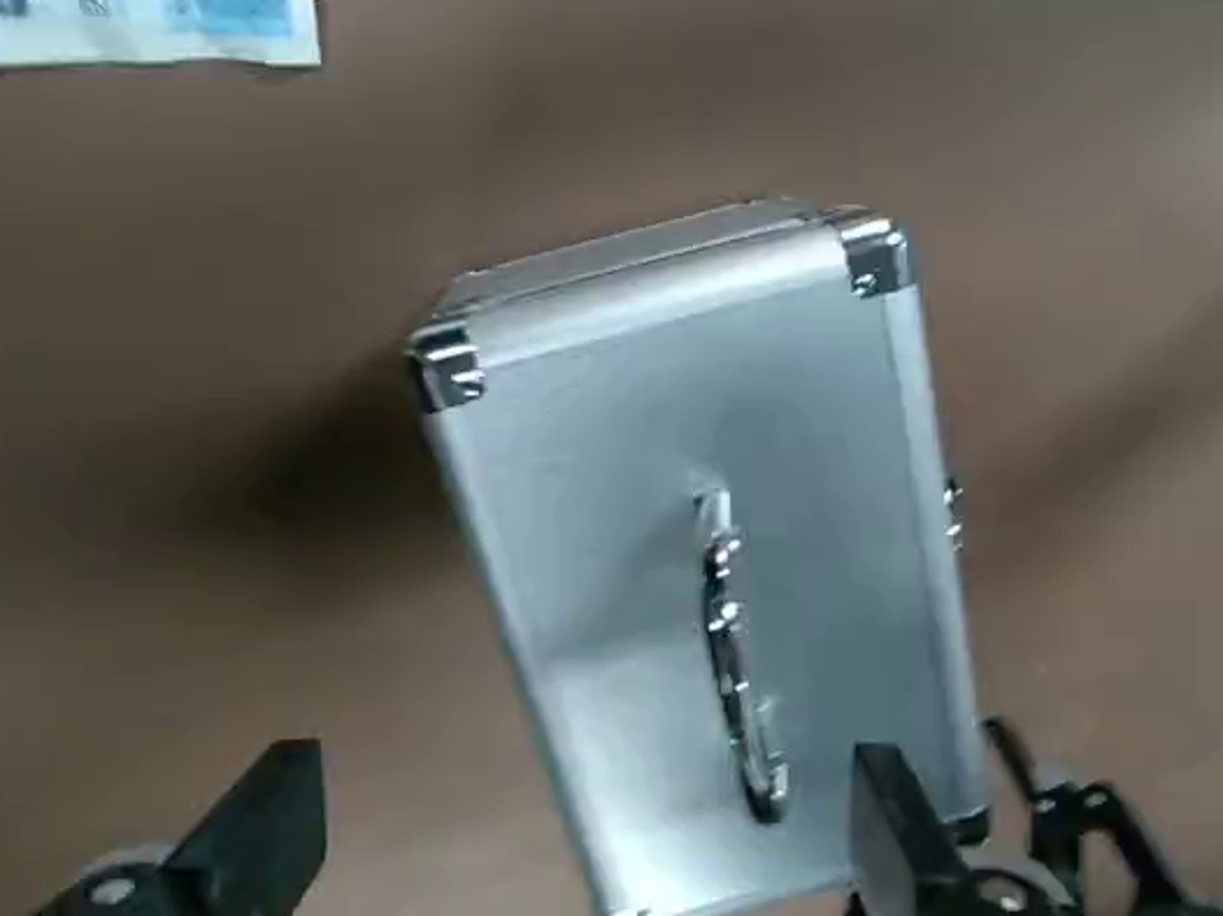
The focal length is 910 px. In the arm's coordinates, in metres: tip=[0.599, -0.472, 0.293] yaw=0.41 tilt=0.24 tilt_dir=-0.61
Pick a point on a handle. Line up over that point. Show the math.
Handle: pixel (759, 759)
Spot straight below the gripper: (566, 490)
Error right in the image ≈ 0.059 m
Error up in the image ≈ -0.091 m
Image right, in the arm's axes = (cos(yaw), sin(yaw)) = (cos(0.41), sin(0.41)) = (0.917, 0.399)
Image up, in the arm's axes = (-sin(yaw), cos(yaw)) = (-0.399, 0.917)
Move = error right × image right + error up × image up = 0.059 × (0.917, 0.399) + (-0.091) × (-0.399, 0.917) = (0.090, -0.060) m
Target = tip + move = (0.599, -0.472) + (0.090, -0.060) = (0.689, -0.532) m
Distance to move = √(0.090² + (-0.060)²) = 0.108 m
Lined up before moving (within 0.02 m)? 0.108 ≥ 0.02, so no
